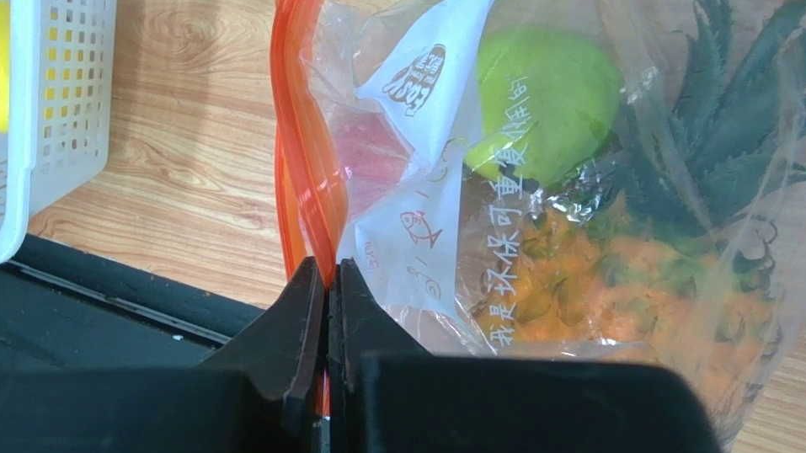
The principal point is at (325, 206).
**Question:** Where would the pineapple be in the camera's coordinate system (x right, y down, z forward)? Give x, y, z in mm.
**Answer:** [133, 30, 248]

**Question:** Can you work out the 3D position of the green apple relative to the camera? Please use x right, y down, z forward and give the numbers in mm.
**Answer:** [101, -60, 247]

